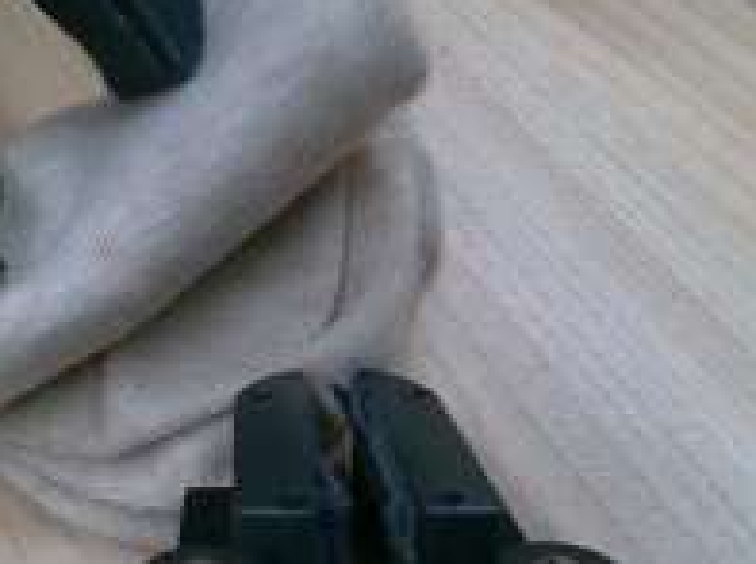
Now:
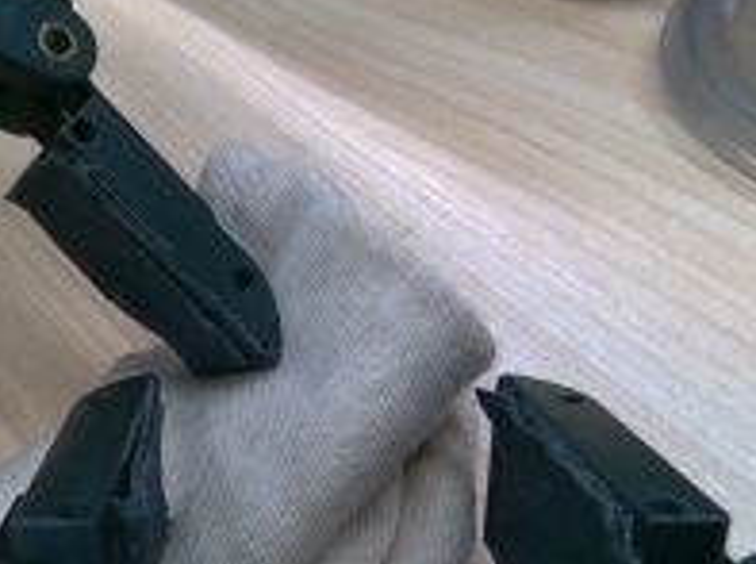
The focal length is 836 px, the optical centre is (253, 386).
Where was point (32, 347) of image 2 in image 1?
[33, 121]
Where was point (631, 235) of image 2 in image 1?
[677, 84]
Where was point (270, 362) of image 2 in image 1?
moved
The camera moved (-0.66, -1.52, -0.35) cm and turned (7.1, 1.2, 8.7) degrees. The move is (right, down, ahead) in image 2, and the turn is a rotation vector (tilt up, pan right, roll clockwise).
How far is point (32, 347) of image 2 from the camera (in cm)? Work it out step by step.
Same point in image 1: (33, 121)
Lens distortion: small
Corrected for the turn = (33, 121) rotated by (-7.1, -1.2, -8.7) degrees = (-8, 266)
Disparity in y = 266 - 347 = -81 px
Pixels from centre = 266 - 386 = -120 px
Depth = (focal length × move down - pixels from centre × move ahead) / disparity = (836 × (-1.52) - (-120) × (-0.35)) / (-81) = (-1270.72 - 42) / (-81) = -1312.72 / (-81) = 16.2 cm
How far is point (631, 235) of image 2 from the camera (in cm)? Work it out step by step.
Same point in image 1: (677, 84)
Lens distortion: small
Corrected for the turn = (677, 84) rotated by (-7.1, -1.2, -8.7) degrees = (599, 143)
Disparity in y = 143 - 235 = -92 px
Pixels from centre = 143 - 386 = -243 px
Depth = (focal length × move down - pixels from centre × move ahead) / disparity = (836 × (-1.52) - (-243) × (-0.35)) / (-92) = (-1270.72 - 85.05) / (-92) = -1355.77 / (-92) = 14.7 cm
